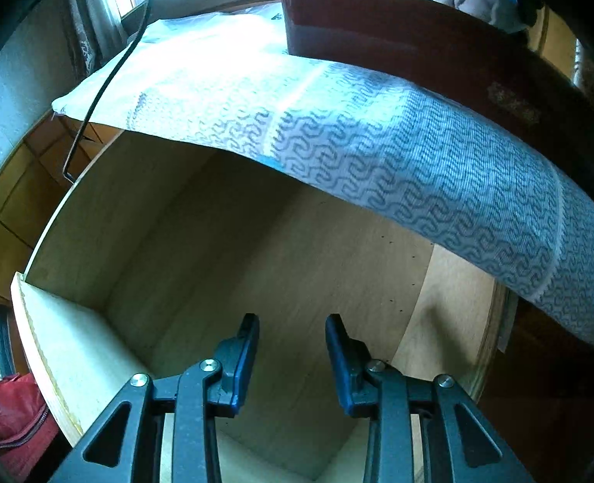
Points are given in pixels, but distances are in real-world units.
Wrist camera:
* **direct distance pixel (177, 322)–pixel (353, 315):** 0.16 meters.
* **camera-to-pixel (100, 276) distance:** 0.19 meters.
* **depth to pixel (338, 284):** 0.21 meters.
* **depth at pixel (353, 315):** 0.19 meters.
